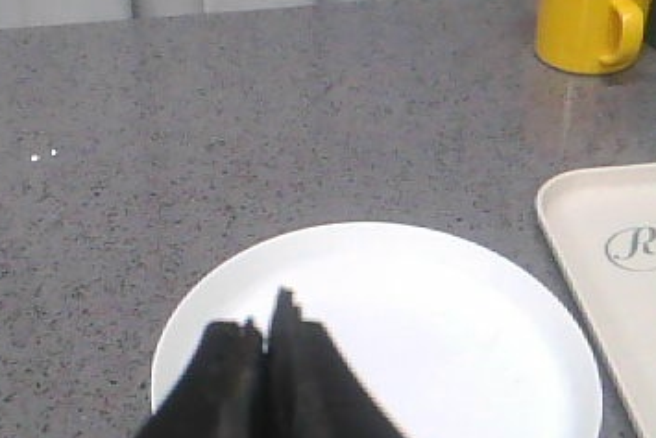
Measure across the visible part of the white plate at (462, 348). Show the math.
True size ≈ 18.4 cm
Opposite edges: (198, 284), (599, 425)
Apparent size = sqrt((599 - 198)^2 + (425 - 284)^2) = 425 px
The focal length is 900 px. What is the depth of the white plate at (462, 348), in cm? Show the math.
Depth = focal length * true size / apparent size = 900 * 18.4 / 425 = 39.0 cm
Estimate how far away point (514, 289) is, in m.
0.422
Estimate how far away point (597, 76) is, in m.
0.596
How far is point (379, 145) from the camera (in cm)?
55.1
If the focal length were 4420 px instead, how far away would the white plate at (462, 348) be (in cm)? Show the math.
Depth = focal length * true size / apparent size = 4420 * 18.4 / 425 = 191.4 cm
